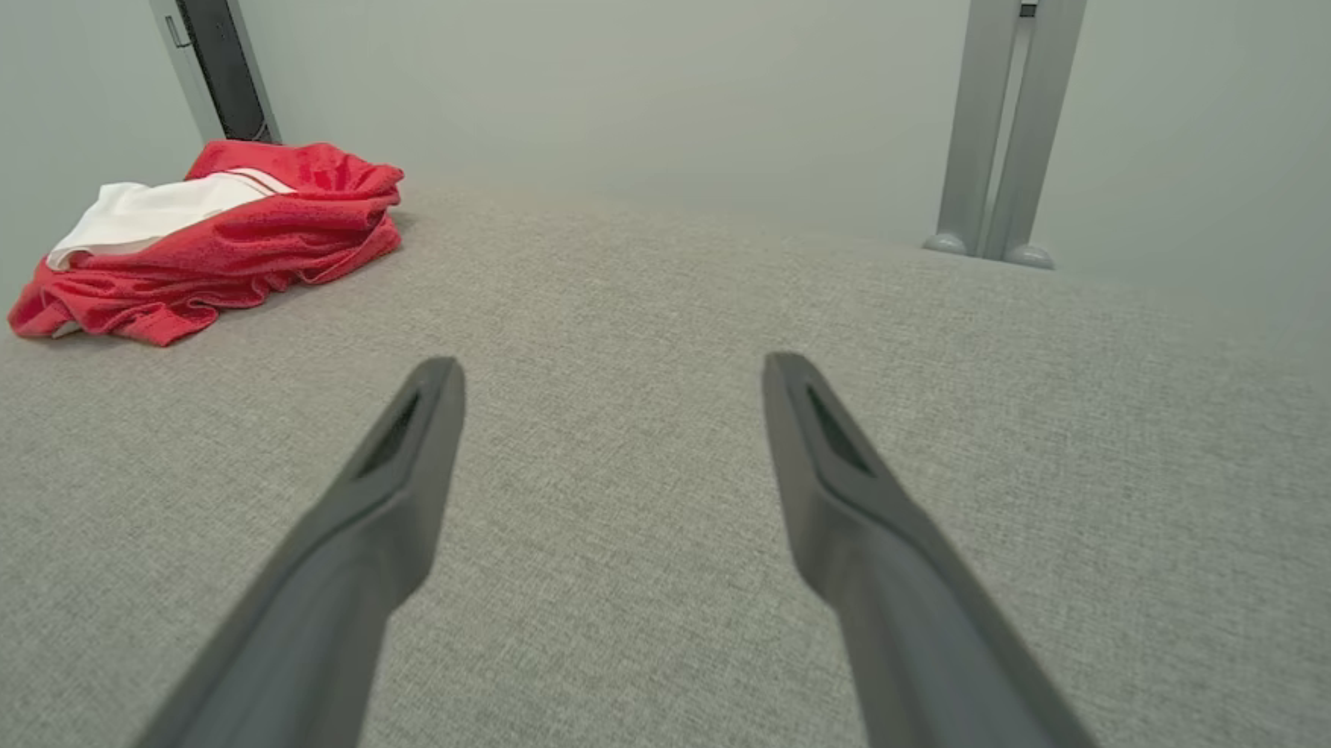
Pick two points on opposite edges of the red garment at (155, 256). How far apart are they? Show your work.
True size ≈ 23.3 cm
Opposite edges: (10, 314), (388, 165)
Size in pixels = √((388 − 10)² + (314 − 165)²) = 406 px
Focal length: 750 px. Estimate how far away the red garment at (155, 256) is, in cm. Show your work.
Distance = focal length × true size / size in pixels = 750 × 23.3 / 406 = 43.0 cm
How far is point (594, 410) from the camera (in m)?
0.30
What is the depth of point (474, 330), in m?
0.36
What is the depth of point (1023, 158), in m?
0.62
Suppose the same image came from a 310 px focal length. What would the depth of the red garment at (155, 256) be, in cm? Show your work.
Distance = focal length × true size / size in pixels = 310 × 23.3 / 406 = 17.8 cm
